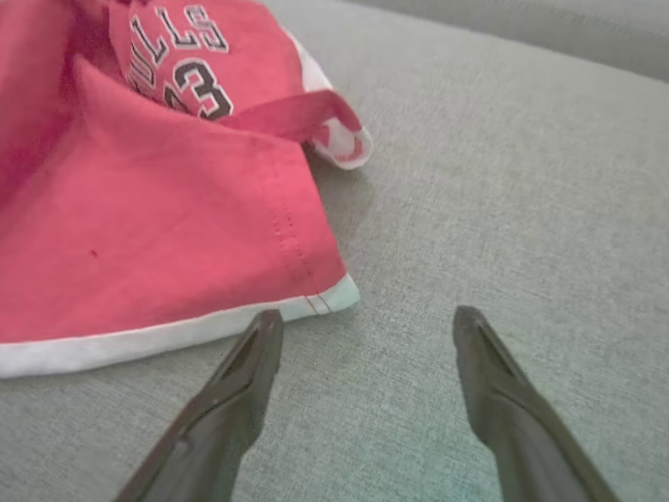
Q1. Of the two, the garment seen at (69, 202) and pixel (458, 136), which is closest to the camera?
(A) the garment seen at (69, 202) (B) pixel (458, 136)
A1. A

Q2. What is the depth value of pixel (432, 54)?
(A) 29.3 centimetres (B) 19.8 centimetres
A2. A

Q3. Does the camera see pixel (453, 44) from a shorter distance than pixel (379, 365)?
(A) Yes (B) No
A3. B

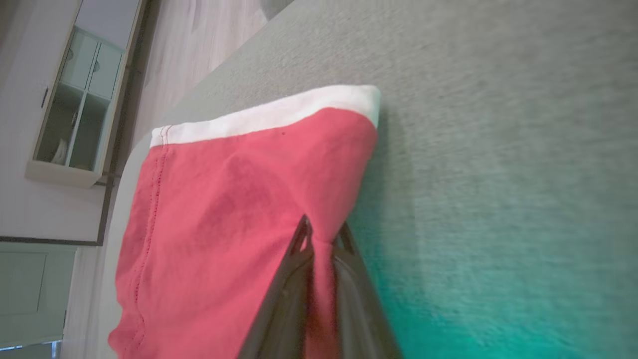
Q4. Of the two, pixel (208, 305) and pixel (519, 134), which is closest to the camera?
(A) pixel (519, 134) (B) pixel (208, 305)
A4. A

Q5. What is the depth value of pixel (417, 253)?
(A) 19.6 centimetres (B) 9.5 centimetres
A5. B

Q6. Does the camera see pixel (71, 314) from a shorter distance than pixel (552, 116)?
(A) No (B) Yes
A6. A

